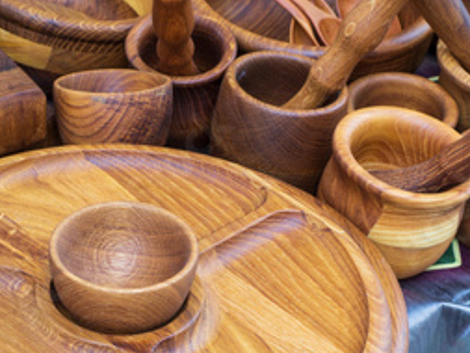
What's the z-distance of the wooden bowl seen at x=385, y=203 from the camera? Measure in inches. No need to be exact. 37
width of the wooden bowl seen at x=385, y=203? Measure in inches. No need to be exact. 4
